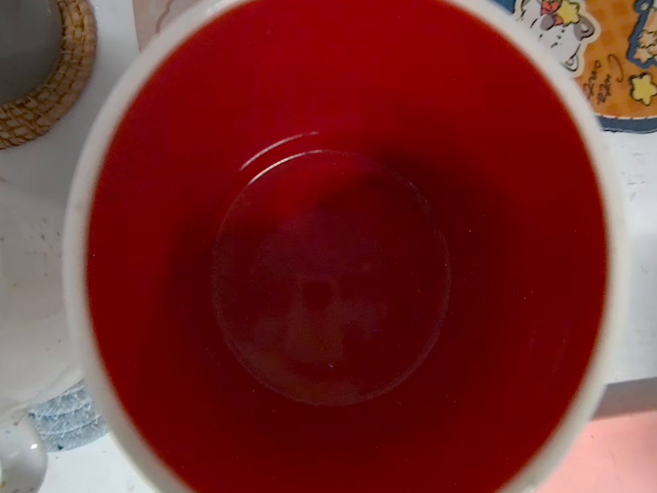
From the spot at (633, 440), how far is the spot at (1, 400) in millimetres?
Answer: Approx. 270 mm
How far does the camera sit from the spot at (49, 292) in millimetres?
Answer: Approx. 151 mm
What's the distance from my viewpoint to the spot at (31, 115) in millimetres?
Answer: Approx. 239 mm
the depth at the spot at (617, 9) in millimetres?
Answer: Approx. 248 mm
